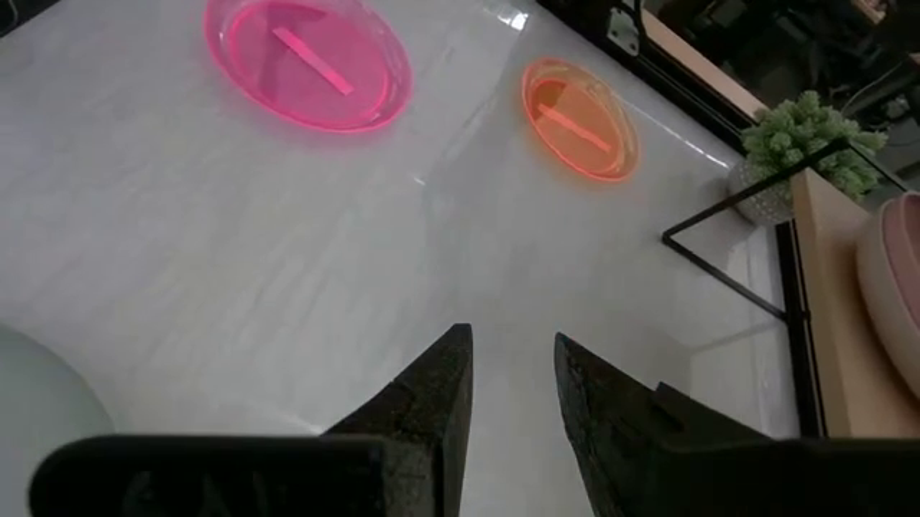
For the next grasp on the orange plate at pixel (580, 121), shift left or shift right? right
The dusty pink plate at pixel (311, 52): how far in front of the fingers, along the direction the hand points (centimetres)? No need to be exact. 30 cm
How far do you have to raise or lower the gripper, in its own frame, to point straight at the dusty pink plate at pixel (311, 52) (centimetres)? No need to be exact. 8 cm up
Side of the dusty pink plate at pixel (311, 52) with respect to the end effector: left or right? left
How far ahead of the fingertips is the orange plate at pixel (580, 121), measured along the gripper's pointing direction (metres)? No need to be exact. 0.42 m
